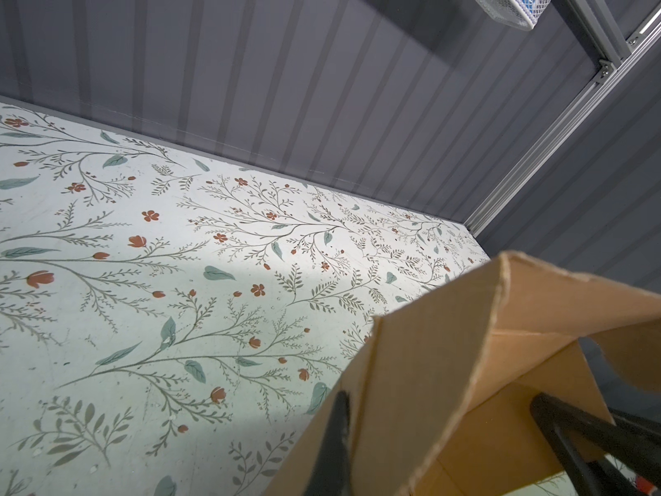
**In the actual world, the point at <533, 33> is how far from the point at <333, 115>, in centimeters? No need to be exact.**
39

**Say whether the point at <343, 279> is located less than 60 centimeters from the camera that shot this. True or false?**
True.

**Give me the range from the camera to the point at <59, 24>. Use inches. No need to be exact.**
14

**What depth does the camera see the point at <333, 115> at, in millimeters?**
500

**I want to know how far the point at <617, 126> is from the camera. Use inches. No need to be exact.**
22

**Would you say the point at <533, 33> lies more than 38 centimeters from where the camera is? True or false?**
True.

